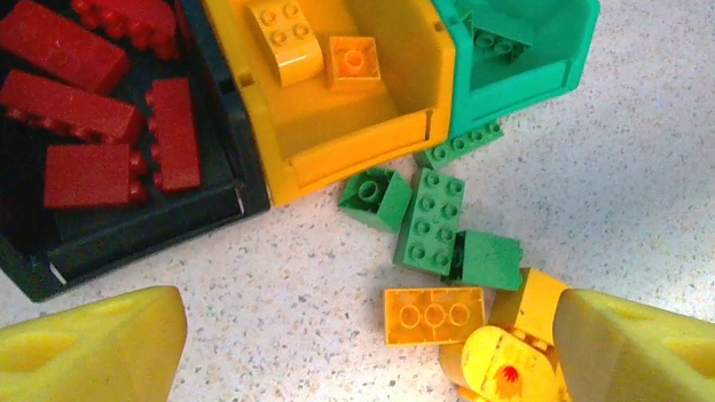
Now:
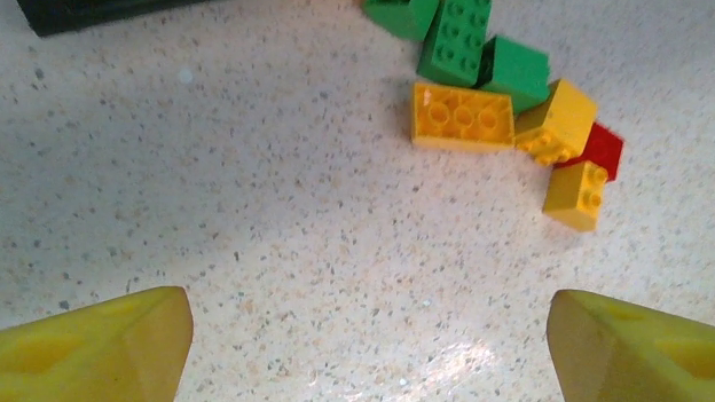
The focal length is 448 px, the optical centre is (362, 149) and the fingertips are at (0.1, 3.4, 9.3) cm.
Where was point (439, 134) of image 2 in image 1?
[410, 338]
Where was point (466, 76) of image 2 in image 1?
[438, 269]
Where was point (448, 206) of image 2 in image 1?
[425, 397]
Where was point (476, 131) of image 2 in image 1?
[447, 328]
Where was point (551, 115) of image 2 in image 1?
[523, 312]
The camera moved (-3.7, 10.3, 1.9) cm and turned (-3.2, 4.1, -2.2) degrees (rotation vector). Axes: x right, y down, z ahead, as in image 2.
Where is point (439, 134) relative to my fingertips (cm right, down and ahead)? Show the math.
Same point in image 1: (410, 338)
Lens distortion: small
Corrected for the turn = (410, 338) rotated by (3.2, -4.1, 2.2) degrees = (370, 309)
Disparity in y = 309 - 134 = 175 px
Pixels from centre = 309 - 149 = 160 px
Depth = (focal length * move down - pixels from centre * move ahead) / disparity = (448 * 10.3 - 160 * 1.9) / 175 = (4614.4 - 304) / 175 = 4310.4 / 175 = 24.6 cm
Right of the camera = (x - centre x) * depth / focal length = (439 - 362) * 24.6 / 448 = 4.2 cm
Down from the camera = (y - centre y) * depth / focal length = (134 - 149) * 24.6 / 448 = -0.8 cm
Offset = (right, down, depth) - fingertips = (4.2, -0.8, 24.6) - (0.1, 3.4, 9.3) = (4.1, -4.2, 15.3) cm
Would closing now pinch that exact spot? no
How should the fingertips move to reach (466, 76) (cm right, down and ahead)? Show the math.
Same point in image 1: (438, 269)
Lens distortion: small
Corrected for the turn = (438, 269) rotated by (3.2, -4.1, 2.2) degrees = (401, 244)
Disparity in y = 244 - 76 = 168 px
Pixels from centre = 244 - 149 = 95 px
Depth = (focal length * move down - pixels from centre * move ahead) / disparity = (448 * 10.3 - 95 * 1.9) / 168 = (4614.4 - 180.5) / 168 = 4433.9 / 168 = 26.4 cm
Right of the camera = (x - centre x) * depth / focal length = (466 - 362) * 26.4 / 448 = 6.1 cm
Down from the camera = (y - centre y) * depth / focal length = (76 - 149) * 26.4 / 448 = -4.3 cm
Offset = (right, down, depth) - fingertips = (6.1, -4.3, 26.4) - (0.1, 3.4, 9.3) = (6.0, -7.7, 17.1) cm
Would closing now pinch that exact spot? no
